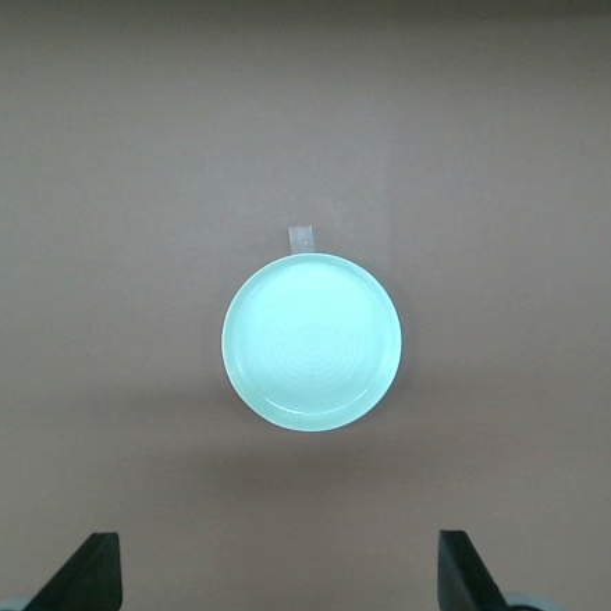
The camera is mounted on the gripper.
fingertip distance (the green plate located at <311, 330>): 41.4 cm
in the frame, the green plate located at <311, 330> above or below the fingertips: above
